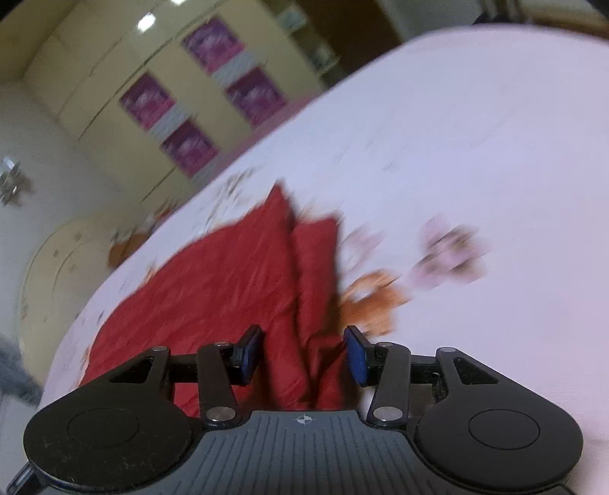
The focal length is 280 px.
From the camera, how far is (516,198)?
0.151m

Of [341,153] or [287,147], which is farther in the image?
[287,147]

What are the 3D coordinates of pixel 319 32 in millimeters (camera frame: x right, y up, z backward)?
(114, 2155, -2012)

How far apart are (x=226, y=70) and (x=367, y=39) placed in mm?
1442

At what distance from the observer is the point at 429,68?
367 millimetres

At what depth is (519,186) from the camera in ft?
0.505

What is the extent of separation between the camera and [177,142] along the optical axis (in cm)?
207.4

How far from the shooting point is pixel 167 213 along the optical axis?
2144mm

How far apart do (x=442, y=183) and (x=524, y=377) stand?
0.509 feet

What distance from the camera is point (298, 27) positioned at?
1874 mm

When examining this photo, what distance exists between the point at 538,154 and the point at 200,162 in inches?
98.13

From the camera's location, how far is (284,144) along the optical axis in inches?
18.80

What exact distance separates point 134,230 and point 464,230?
84.55 inches

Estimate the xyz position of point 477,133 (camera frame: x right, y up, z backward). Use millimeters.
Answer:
(155, 118, -207)

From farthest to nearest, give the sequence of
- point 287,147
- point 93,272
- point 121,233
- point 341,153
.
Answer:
point 121,233 → point 93,272 → point 287,147 → point 341,153

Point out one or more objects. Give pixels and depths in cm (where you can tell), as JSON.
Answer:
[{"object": "round headboard", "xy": [50, 274]}, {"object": "sheet", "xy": [476, 152], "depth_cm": 19.5}]

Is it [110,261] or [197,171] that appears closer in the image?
[110,261]

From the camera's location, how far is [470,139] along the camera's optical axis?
0.208 m
